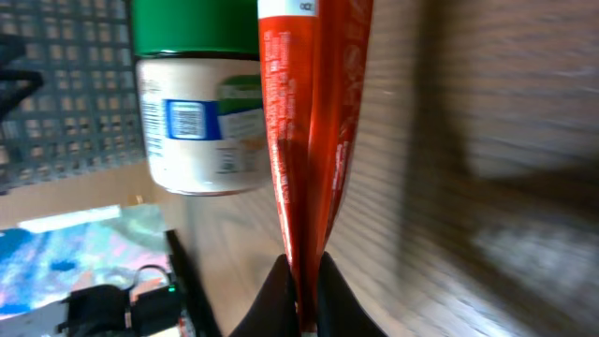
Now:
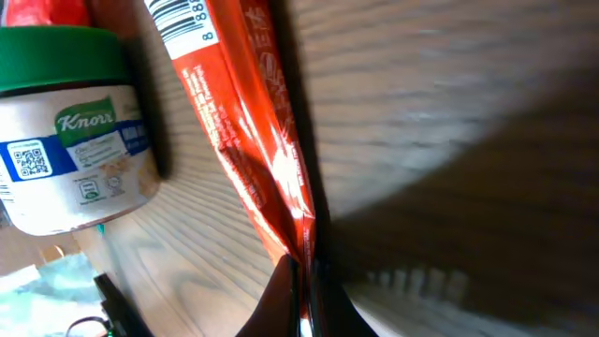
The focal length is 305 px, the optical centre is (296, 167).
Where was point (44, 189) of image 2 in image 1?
[189, 151]
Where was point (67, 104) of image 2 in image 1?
[229, 73]
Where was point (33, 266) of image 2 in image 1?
[117, 205]
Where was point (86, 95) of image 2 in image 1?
[247, 68]
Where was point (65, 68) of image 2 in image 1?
[236, 38]
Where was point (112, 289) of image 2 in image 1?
[178, 245]
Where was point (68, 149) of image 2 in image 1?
[220, 117]
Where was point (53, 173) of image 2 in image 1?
[202, 138]
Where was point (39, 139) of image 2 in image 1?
[200, 103]
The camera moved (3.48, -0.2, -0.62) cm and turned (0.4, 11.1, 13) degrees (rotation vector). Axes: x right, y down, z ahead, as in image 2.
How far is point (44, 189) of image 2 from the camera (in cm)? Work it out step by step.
In image 1: (189, 151)
Lens distortion: small
Without the rotation = (189, 151) rotated by (-0.4, -11.1, -13) degrees = (117, 186)
Disparity in x = 117 - 44 = 73 px
Pixels from centre = 117 - 296 = -179 px
Depth = (focal length · move right - pixels from centre · move ahead) / disparity = (305 · 3.48 - (-179) · (-0.62)) / 73 = (1061.4 - 110.98) / 73 = 950.42 / 73 = 13.0 cm
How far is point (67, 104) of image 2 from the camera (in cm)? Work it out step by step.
In image 1: (229, 73)
Lens distortion: small
Without the rotation = (229, 73) rotated by (-0.4, -11.1, -13) degrees = (143, 94)
Disparity in x = 143 - 67 = 76 px
Pixels from centre = 143 - 296 = -153 px
Depth = (focal length · move right - pixels from centre · move ahead) / disparity = (305 · 3.48 - (-153) · (-0.62)) / 76 = (1061.4 - 94.86) / 76 = 966.54 / 76 = 12.7 cm
